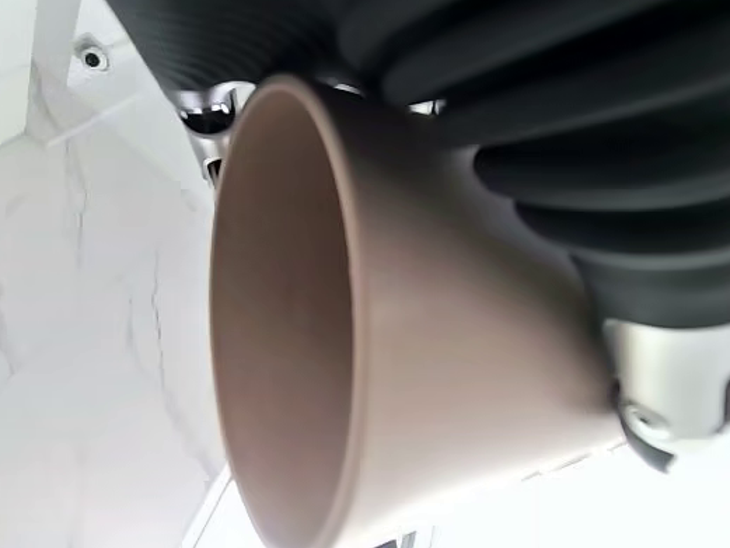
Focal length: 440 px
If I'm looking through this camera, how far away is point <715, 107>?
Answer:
4.6 cm
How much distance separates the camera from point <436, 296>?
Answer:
6.8 cm
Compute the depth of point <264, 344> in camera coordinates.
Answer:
13.2 cm
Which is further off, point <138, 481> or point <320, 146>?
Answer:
point <138, 481>
